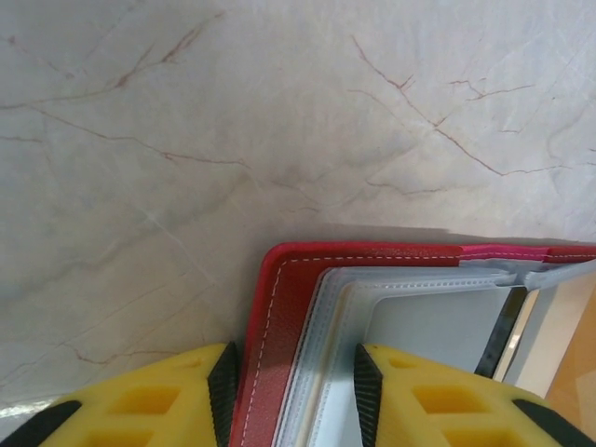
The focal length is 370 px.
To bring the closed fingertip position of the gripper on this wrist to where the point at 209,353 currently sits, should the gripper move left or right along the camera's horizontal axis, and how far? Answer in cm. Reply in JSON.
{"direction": "left", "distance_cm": 2.0}

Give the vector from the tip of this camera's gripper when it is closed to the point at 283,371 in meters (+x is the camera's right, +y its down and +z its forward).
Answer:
(-0.003, 0.002, 0.001)

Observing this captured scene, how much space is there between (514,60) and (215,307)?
9.4 cm

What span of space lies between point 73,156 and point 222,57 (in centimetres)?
3.1

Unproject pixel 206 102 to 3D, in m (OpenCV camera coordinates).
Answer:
(-0.016, -0.022, 0.067)

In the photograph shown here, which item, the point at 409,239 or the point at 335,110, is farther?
the point at 409,239

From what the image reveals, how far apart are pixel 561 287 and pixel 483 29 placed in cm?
9.5

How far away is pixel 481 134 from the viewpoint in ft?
0.309

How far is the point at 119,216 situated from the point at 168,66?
0.095 feet

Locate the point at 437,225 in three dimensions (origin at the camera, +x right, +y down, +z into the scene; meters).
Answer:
(0.040, 0.000, 0.101)

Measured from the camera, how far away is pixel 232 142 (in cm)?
7.2

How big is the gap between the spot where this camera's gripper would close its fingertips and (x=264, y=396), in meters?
0.012

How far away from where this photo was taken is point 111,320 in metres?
0.077

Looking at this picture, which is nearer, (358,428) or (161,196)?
(161,196)

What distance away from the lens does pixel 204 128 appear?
0.225 feet

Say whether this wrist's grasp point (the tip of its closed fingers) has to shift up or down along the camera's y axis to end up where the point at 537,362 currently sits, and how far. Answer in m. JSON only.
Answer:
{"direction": "down", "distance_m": 0.019}

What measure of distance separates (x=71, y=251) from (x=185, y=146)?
29mm

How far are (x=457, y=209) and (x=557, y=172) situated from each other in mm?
38

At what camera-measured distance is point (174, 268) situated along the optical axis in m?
0.078

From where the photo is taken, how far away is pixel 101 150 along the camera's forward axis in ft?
0.209

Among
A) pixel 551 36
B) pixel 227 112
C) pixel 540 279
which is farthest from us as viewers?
pixel 540 279

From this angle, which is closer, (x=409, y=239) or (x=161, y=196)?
(x=161, y=196)

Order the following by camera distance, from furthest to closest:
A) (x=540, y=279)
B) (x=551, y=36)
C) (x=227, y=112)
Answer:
1. (x=540, y=279)
2. (x=551, y=36)
3. (x=227, y=112)

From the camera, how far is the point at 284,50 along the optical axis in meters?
0.068

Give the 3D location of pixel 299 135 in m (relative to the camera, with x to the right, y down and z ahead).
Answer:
(0.001, -0.019, 0.076)

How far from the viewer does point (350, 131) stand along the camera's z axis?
8.0 cm

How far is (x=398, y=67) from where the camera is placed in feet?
0.256
